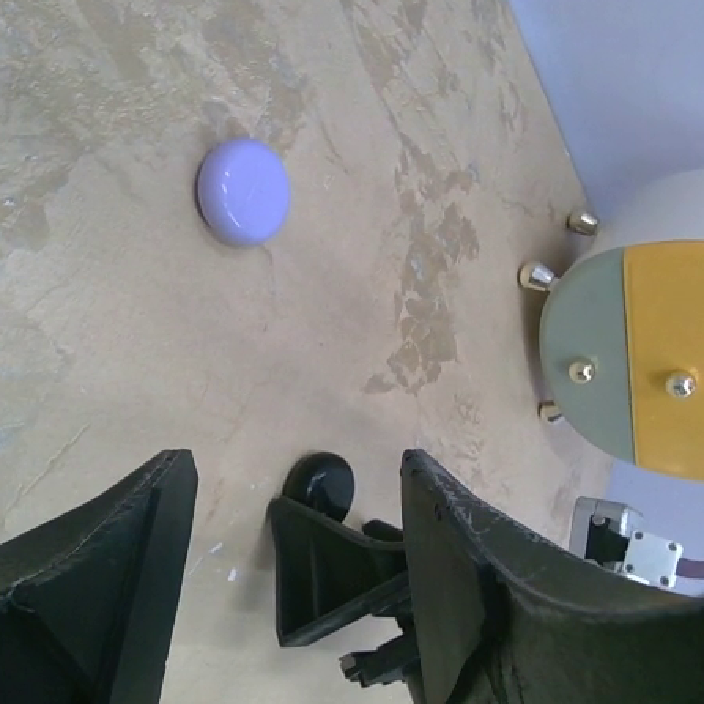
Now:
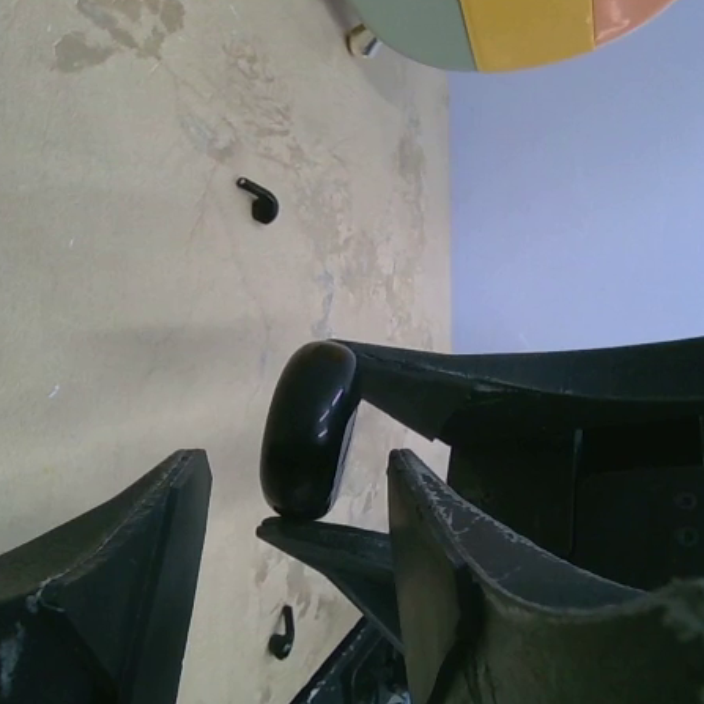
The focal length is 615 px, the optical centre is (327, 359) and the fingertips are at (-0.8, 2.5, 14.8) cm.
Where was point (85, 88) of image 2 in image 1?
[372, 404]
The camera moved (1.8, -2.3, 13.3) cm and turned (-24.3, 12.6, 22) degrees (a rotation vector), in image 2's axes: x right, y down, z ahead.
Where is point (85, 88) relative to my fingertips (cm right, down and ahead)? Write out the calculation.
Match in image 1: (372, 404)
Lens distortion: small
Without the rotation = (372, 404) rotated by (24.3, -12.6, -22) degrees = (197, 144)
Shift in x = 197 - 85 = 112 px
Pixels from centre = 197 - 327 = -130 px
Depth = (focal length * move right - pixels from centre * move ahead) / shift = (615 * 1.8 - (-130) * 13.3) / 112 = (1107 - (-1729)) / 112 = 2836 / 112 = 25.3 cm
Right of the camera = (x - centre x) * depth / focal length = (85 - 327) * 25.3 / 615 = -10.0 cm
Down from the camera = (y - centre y) * depth / focal length = (88 - 359) * 25.3 / 615 = -11.1 cm
From the fingertips = (right, down, depth) - fingertips = (-10.0, -11.1, 25.3) - (-0.8, 2.5, 14.8) = (-9.2, -13.6, 10.5) cm
Between the fingers? no
